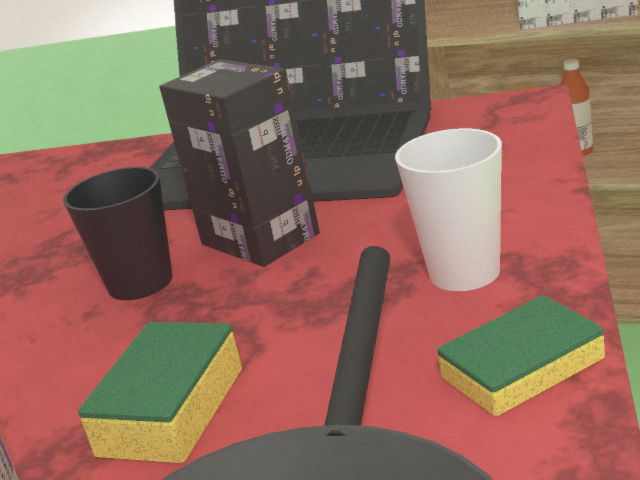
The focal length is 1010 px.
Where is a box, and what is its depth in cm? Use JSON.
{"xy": [242, 159], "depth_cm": 84.4}
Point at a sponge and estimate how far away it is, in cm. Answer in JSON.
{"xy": [521, 354], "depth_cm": 66.1}
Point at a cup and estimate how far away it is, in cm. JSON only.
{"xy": [455, 204], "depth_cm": 74.8}
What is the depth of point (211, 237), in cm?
93.2
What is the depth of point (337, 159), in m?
1.043
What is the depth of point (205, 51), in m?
1.196
